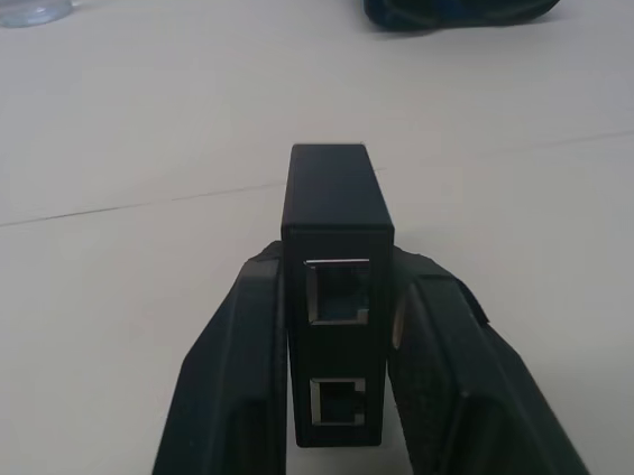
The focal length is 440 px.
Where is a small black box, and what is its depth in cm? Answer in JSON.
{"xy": [338, 231], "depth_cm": 7.6}
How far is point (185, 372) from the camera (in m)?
0.063
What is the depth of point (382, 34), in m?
0.307
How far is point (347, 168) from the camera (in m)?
0.102
